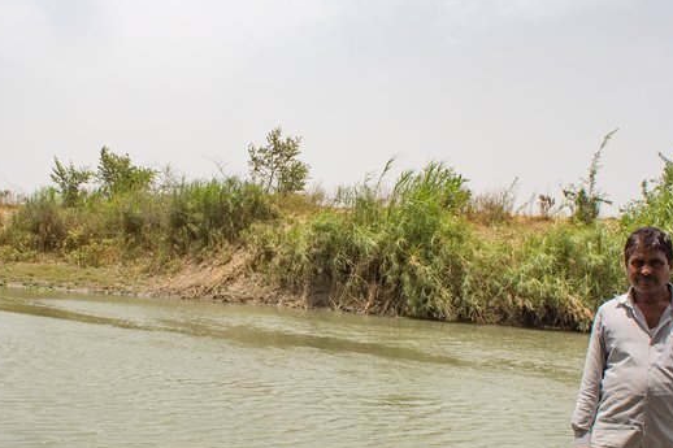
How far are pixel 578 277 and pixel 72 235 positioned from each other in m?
19.5

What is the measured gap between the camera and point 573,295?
2258 cm

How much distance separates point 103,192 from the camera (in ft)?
123

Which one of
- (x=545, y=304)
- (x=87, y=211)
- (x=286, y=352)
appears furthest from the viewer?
(x=87, y=211)

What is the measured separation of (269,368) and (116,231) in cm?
2212

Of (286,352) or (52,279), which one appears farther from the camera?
(52,279)

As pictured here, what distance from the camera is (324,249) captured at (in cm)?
2641

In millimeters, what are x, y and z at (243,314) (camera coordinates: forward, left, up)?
(22284, 2436, -2386)

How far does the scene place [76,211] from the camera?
113ft

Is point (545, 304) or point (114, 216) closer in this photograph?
point (545, 304)

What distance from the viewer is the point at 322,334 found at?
18.1 meters

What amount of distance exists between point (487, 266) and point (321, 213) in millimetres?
6111

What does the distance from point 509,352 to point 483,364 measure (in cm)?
226

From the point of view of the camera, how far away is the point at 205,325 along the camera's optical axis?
1847 centimetres

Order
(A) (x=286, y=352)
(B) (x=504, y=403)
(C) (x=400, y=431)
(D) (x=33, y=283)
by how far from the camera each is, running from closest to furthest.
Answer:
(C) (x=400, y=431)
(B) (x=504, y=403)
(A) (x=286, y=352)
(D) (x=33, y=283)

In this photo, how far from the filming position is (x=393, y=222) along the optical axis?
25795 millimetres

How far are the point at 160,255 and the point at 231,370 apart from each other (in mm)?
19554

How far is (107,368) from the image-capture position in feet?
36.7

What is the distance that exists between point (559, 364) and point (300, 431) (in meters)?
8.09

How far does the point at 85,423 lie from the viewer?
7737mm

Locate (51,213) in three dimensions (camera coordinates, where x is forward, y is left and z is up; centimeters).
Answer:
(3399, 1149, 43)

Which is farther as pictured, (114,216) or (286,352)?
(114,216)

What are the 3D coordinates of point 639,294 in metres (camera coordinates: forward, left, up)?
(4.74, -1.63, -0.38)
